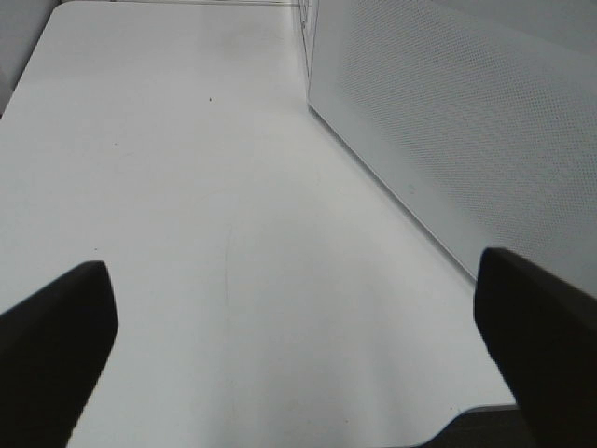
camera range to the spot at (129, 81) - 55 centimeters
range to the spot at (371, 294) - 37 centimeters
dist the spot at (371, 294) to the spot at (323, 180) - 13 centimeters
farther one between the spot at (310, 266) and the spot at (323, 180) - the spot at (323, 180)
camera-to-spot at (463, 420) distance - 31 centimeters
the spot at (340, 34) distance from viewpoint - 43 centimeters
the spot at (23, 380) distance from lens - 8 centimeters
